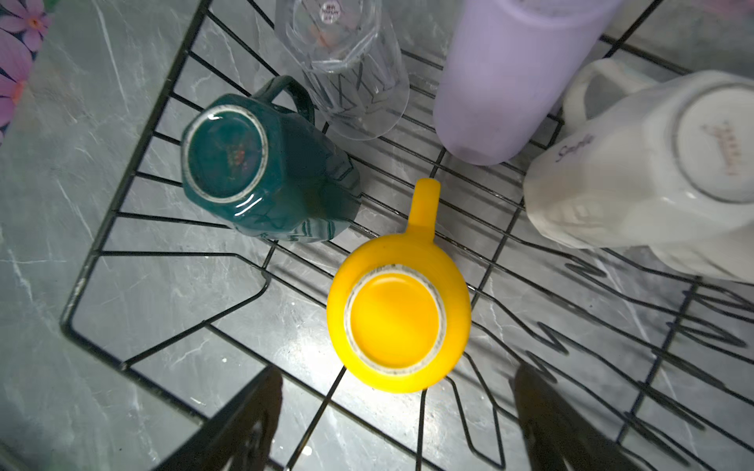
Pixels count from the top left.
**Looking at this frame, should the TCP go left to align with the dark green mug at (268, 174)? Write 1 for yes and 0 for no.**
1

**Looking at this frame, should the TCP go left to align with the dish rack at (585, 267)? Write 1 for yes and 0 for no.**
0

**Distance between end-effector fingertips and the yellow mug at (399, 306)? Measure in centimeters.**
4.0

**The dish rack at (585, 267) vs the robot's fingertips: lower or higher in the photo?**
higher

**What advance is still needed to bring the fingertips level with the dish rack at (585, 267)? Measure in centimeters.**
13.6

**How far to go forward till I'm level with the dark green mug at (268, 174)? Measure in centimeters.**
6.2

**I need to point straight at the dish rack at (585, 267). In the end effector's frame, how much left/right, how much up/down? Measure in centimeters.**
right 17.3, down 4.6

